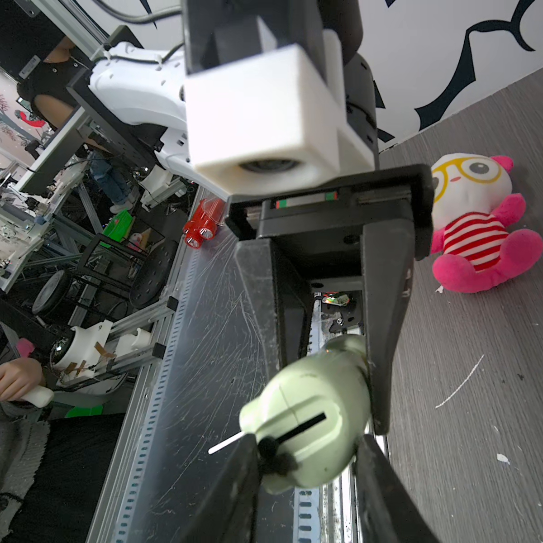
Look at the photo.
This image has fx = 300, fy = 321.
Is the striped plush @ (479, 225) less than 44 cm from where the fingers end? (yes/no)
=> Yes
